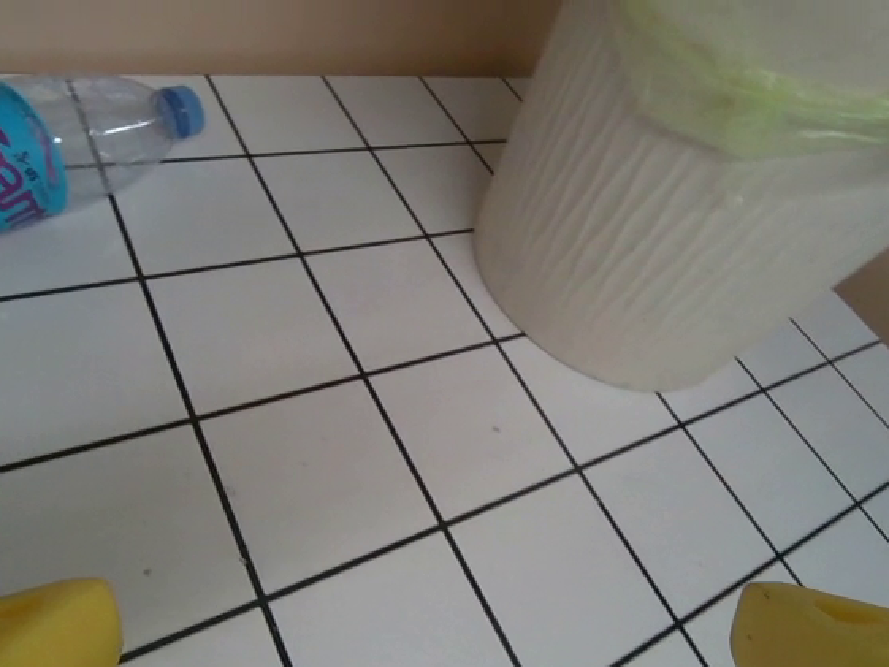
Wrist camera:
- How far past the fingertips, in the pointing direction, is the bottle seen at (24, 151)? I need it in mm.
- 258 millimeters
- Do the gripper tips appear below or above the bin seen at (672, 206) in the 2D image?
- below
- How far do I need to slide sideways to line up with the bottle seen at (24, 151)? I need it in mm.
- left by 198 millimeters
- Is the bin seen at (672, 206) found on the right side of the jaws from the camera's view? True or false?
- true
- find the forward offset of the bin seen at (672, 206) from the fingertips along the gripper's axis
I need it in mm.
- 251 millimeters
